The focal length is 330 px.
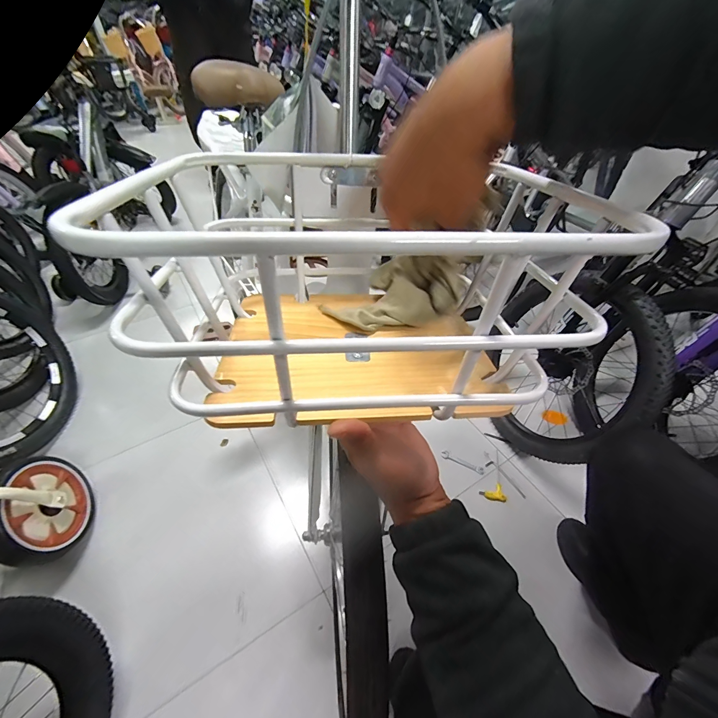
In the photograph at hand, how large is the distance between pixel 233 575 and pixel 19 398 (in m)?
0.785

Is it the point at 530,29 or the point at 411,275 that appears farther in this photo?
the point at 411,275

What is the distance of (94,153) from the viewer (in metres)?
1.401

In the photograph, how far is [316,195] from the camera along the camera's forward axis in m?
0.356

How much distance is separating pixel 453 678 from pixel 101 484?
3.175 ft

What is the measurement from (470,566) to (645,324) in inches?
28.38

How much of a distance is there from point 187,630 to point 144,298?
85.3 cm

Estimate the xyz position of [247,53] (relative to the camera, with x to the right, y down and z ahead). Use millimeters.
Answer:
(-532, -1459, 1601)

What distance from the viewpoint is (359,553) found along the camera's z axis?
1.192 feet

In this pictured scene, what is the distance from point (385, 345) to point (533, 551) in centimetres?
89.2

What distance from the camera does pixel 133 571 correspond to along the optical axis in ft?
2.582

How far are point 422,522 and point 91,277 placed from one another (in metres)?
1.535

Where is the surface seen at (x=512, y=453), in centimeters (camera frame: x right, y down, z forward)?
(44.7, 27.6, 97.9)

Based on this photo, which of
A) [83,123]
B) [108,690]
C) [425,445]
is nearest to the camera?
[425,445]

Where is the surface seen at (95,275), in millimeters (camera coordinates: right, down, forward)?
(-1020, -324, 1297)

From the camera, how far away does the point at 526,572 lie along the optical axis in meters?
0.791

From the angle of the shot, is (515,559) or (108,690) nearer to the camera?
(108,690)

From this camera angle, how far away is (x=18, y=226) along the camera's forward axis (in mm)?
1327

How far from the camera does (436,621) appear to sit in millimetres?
257

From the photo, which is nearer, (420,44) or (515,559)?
(515,559)

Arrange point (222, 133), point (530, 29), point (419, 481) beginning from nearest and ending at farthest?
point (530, 29) → point (419, 481) → point (222, 133)

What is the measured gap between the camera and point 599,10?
16.2 cm

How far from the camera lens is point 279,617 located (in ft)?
2.385
